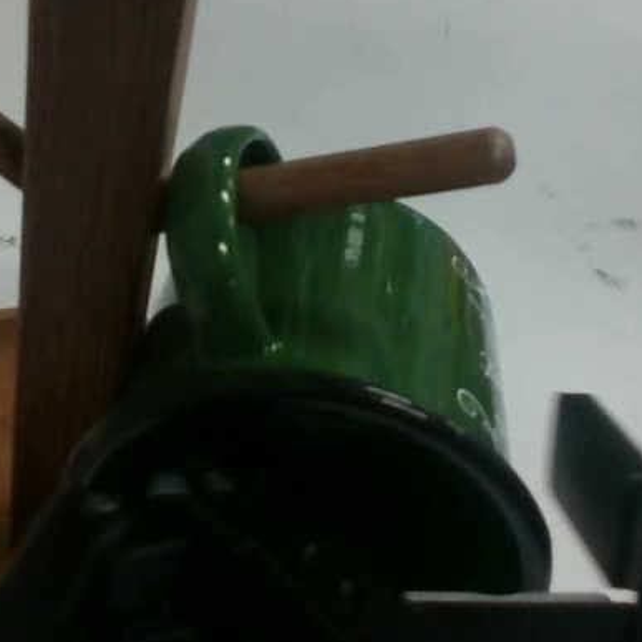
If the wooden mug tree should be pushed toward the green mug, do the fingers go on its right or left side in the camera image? left
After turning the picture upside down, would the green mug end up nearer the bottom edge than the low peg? no
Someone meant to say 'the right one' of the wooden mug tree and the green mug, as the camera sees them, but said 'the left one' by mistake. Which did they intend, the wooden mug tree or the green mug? the green mug
